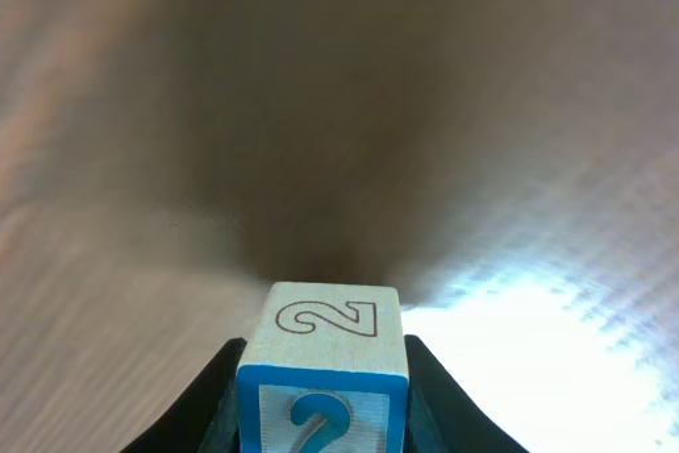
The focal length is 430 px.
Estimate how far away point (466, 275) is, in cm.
10.7
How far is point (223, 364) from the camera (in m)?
0.081
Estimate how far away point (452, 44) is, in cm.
9.4
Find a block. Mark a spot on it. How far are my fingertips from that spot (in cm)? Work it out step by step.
Where the fingertips would meet: at (313, 371), depth: about 9.5 cm
Block: at (323, 372), depth: about 7.1 cm
Ahead = object depth - fingertip depth = 7.1 - 9.5 = -2.4 cm
Right of the fingertips: about 0.2 cm
Down from the fingertips: about -0.9 cm
Straight-line distance = sqrt(ahead^2 + right^2 + down^2) = sqrt((-2.4)^2 + 0.2^2 + (-0.9)^2) = 2.6 cm
